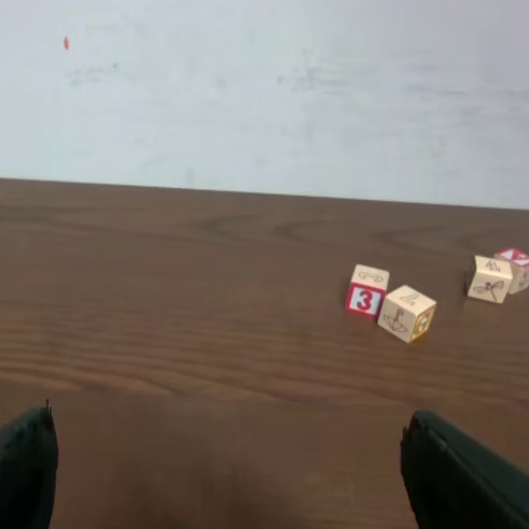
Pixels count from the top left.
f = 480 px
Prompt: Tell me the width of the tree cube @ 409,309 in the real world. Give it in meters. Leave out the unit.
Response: 0.040

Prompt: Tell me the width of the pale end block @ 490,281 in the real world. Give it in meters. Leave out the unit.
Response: 0.033

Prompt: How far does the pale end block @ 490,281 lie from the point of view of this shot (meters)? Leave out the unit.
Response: 0.421

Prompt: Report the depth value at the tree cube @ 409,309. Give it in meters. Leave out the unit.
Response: 0.368

